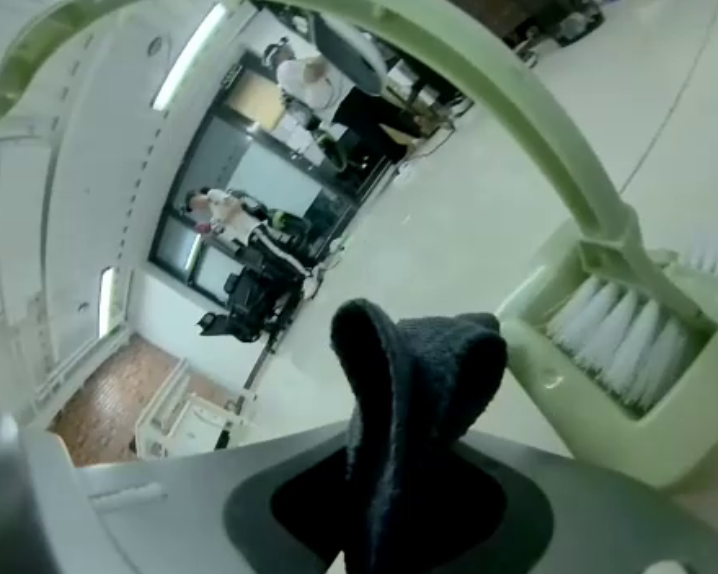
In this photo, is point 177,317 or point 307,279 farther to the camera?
point 177,317

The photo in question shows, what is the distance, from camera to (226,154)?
3.041 m

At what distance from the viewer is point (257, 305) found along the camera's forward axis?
281.0 centimetres

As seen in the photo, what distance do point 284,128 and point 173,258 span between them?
2.611 metres

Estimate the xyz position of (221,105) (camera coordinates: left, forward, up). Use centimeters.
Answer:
(188.8, 275.2, 240.2)

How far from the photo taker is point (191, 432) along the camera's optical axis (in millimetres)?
2841

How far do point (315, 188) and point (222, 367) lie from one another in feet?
10.922

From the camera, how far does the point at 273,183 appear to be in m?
3.205

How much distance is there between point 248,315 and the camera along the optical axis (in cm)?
268.4

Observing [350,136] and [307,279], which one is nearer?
[307,279]

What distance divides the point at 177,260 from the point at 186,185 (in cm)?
117.5

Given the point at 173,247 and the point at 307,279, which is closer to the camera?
the point at 307,279

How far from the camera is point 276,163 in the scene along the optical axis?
309.4cm

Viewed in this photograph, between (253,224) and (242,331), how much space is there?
1.204 meters

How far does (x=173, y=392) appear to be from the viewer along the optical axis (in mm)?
1714

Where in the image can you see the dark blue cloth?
(421, 367)

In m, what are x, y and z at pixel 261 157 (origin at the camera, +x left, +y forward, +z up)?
(1.313, 3.063, 1.712)

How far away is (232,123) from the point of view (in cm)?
286.3
